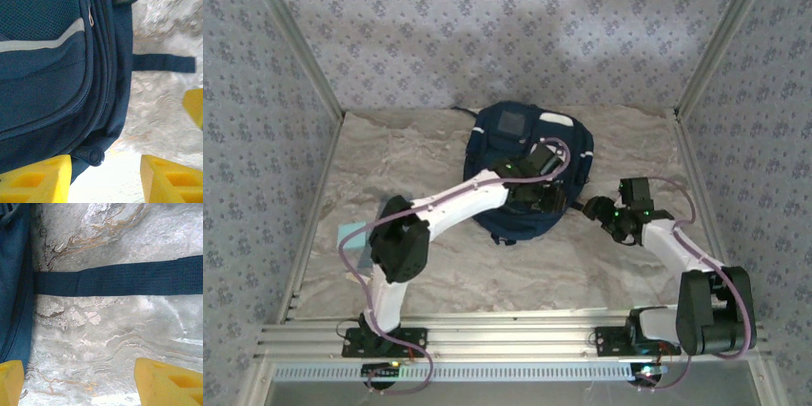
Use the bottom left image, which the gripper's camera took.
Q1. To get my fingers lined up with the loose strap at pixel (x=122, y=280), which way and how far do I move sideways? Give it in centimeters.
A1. right 3.6 centimeters

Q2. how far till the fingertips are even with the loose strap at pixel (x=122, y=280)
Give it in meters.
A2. 0.059 meters

